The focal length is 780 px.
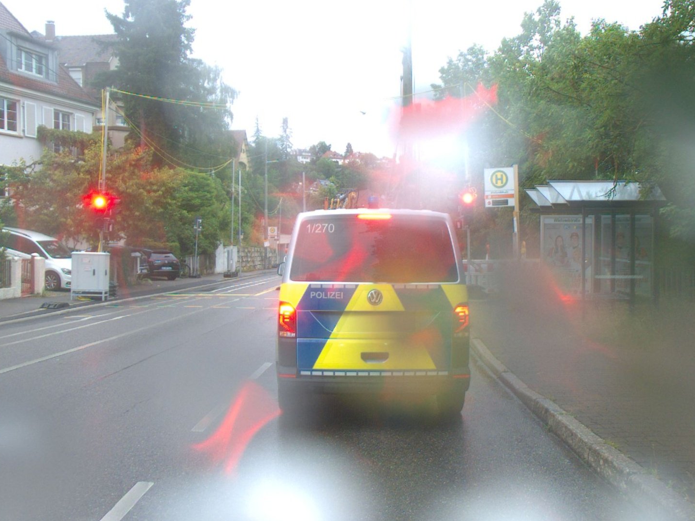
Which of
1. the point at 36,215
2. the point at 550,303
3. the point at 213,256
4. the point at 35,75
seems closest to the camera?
the point at 550,303

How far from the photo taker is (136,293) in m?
27.7

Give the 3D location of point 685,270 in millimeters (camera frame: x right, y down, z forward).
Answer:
(9741, 281, 22378)

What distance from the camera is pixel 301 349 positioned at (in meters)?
7.04

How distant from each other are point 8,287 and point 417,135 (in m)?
39.8

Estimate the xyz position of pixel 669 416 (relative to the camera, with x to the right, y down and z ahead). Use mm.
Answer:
(2806, 1294, 6776)

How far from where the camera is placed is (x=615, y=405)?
732 centimetres

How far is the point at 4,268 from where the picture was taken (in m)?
22.1

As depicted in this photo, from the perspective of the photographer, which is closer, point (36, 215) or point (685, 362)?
point (685, 362)

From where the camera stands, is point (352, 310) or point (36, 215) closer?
point (352, 310)

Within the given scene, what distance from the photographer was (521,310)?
727 inches

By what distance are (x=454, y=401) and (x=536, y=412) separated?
1.07 metres

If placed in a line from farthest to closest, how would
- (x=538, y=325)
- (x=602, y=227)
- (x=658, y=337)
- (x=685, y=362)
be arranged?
(x=602, y=227) → (x=538, y=325) → (x=658, y=337) → (x=685, y=362)

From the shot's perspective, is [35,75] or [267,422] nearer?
[267,422]

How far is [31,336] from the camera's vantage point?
14.1 meters

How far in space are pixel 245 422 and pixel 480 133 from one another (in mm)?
29521

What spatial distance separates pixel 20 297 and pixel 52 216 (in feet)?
35.2

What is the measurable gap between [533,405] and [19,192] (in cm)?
2586

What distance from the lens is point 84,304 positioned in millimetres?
21025

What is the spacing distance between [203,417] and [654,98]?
1063 cm

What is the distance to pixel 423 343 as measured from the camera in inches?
275

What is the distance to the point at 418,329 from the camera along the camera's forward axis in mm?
6993

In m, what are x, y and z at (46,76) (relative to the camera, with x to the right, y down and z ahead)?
(-14.94, -8.71, 38.83)
